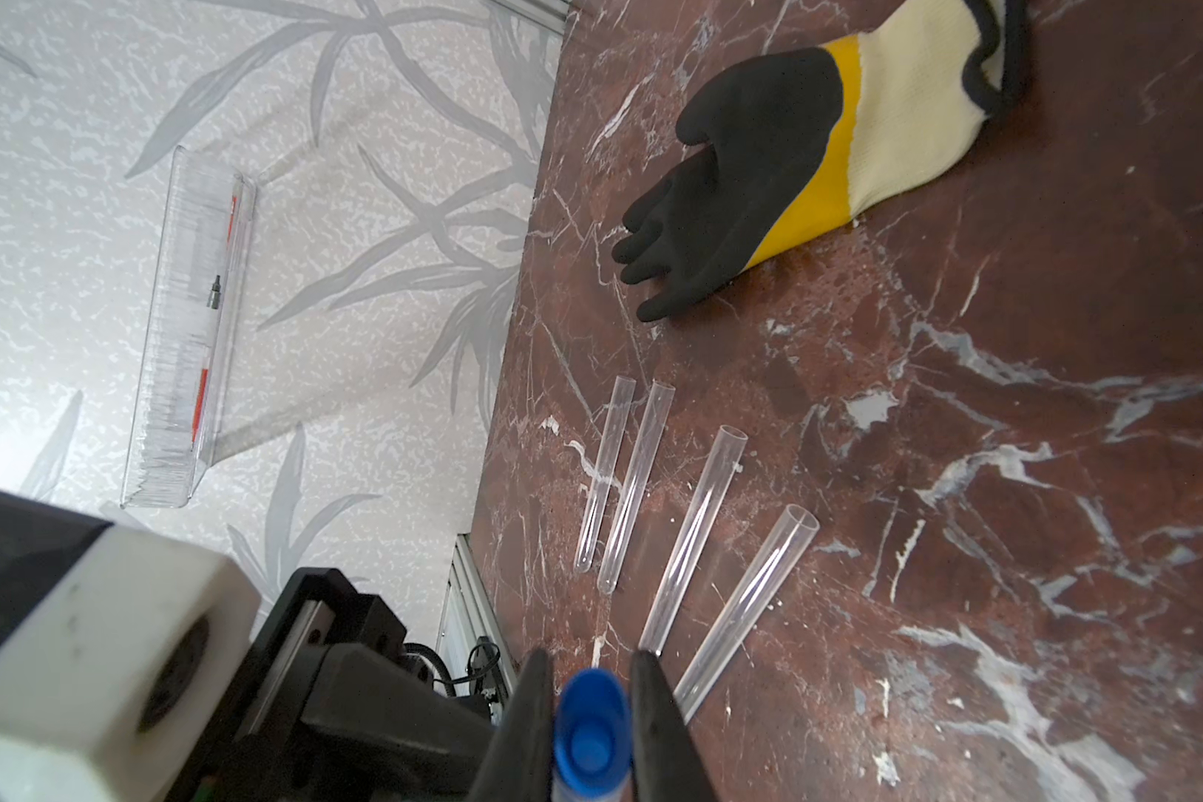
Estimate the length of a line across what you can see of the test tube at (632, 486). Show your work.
Real span ≈ 15.5 cm
Edges: (601, 592), (664, 383)
Apparent span = √((664 - 601)² + (592 - 383)²) = 218 px
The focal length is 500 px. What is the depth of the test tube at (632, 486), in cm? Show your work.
Depth = focal length · real span / apparent span = 500 · 15.5 / 218 = 35.6 cm
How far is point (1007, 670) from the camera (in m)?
0.155
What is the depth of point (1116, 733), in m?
0.133
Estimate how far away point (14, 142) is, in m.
0.515
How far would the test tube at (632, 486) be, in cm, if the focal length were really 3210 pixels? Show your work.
Depth = focal length · real span / apparent span = 3210 · 15.5 / 218 = 228.2 cm
